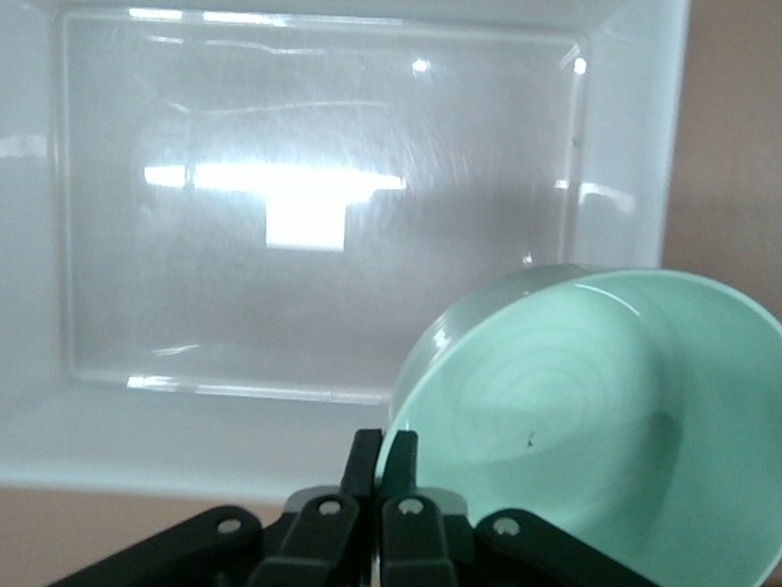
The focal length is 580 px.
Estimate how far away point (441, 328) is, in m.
0.15
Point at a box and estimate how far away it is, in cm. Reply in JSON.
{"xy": [29, 84], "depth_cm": 30.3}
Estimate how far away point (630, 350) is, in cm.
19.2
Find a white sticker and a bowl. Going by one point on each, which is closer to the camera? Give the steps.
White sticker: pixel (306, 221), depth ≈ 33.1 cm
Bowl: pixel (624, 428), depth ≈ 19.8 cm
Compare the depths: 19.8 < 33.1
Answer: bowl
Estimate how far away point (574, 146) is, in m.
0.32
